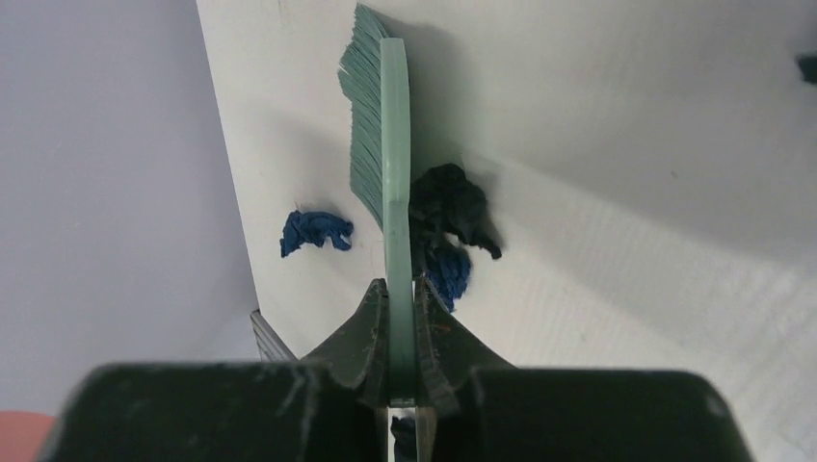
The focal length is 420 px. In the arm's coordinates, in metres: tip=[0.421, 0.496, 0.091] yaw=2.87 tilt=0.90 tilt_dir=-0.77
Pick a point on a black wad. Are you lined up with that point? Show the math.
Black wad: at (448, 206)
Where the gripper would land if lowered straight down: (517, 225)
Gap right in the picture ≈ -0.033 m
Gap up in the picture ≈ 0.002 m
Picture right, in the arm's axes = (cos(yaw), sin(yaw)) = (cos(2.87), sin(2.87)) = (-0.963, 0.268)
Picture up, in the arm's axes = (-sin(yaw), cos(yaw)) = (-0.268, -0.963)
Move = gap right × picture right + gap up × picture up = -0.033 × (-0.963, 0.268) + 0.002 × (-0.268, -0.963) = (0.031, -0.011) m
Goal = tip + move = (0.421, 0.496) + (0.031, -0.011) = (0.452, 0.485) m
Length of the move = √(0.031² + (-0.011)²) = 0.033 m
Lined up (within 0.02 m)? 0.033 ≥ 0.02, so no
